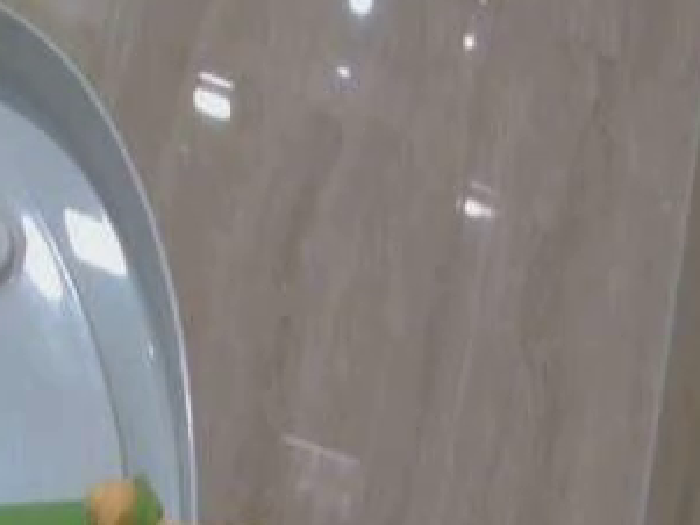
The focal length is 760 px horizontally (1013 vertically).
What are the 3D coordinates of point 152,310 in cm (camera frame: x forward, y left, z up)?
(28.9, 7.6, -1.4)

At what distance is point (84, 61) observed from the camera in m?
0.600

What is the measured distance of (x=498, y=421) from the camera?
0.587 metres

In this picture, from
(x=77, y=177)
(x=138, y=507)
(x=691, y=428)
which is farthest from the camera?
(x=691, y=428)

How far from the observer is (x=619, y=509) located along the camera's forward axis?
0.582 m

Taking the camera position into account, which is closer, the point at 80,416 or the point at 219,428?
the point at 80,416

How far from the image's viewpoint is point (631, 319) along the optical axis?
2.012ft

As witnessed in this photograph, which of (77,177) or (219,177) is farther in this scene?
(219,177)

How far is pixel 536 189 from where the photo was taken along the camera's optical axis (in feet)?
2.053

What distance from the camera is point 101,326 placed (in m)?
0.280

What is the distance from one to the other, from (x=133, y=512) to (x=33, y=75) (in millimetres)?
186

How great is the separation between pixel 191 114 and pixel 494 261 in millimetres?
256

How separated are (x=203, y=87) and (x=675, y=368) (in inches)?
16.15

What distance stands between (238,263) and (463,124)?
0.665ft

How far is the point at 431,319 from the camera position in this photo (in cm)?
59.8

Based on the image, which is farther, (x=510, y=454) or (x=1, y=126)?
(x=510, y=454)

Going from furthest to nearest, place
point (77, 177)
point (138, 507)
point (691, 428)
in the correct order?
point (691, 428)
point (77, 177)
point (138, 507)

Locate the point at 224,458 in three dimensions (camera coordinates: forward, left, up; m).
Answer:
(0.557, 0.094, -0.111)

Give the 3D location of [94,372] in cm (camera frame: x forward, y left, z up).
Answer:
(26.8, 9.2, -3.0)

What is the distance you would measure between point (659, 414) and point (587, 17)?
255 mm

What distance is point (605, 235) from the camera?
2.048 feet

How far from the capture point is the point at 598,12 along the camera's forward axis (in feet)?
2.154

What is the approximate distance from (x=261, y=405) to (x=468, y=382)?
0.162 meters
